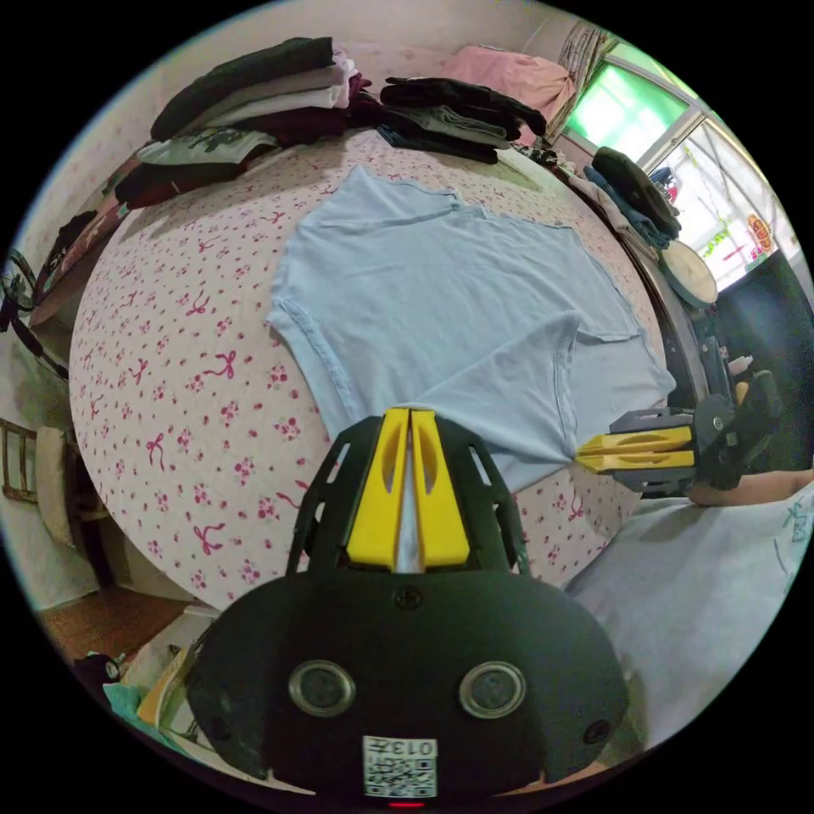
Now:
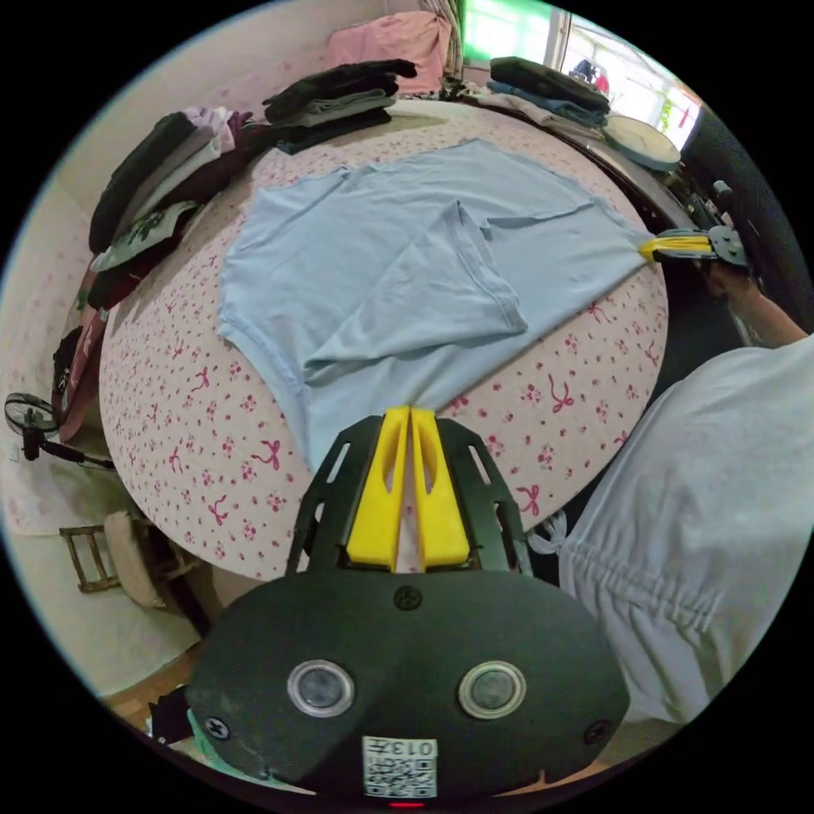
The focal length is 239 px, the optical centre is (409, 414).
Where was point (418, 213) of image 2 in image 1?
[516, 290]
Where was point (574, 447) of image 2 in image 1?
[572, 549]
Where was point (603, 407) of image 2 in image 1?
[598, 521]
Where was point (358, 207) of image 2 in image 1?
[461, 250]
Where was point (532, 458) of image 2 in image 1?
[545, 553]
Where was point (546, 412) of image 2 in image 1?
[564, 519]
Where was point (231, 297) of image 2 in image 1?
[297, 279]
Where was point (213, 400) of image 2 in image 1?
[234, 401]
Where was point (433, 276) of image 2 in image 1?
[524, 373]
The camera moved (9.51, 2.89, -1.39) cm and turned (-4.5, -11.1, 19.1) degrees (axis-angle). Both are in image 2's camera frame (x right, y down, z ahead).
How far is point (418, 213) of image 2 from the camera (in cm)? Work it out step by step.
In image 1: (516, 290)
Lens distortion: too large to triangulate
Depth by eye ≈ 21.0 cm
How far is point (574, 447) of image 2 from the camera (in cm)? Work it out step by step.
In image 1: (572, 549)
Lens distortion: too large to triangulate
Depth by eye ≈ 16.5 cm
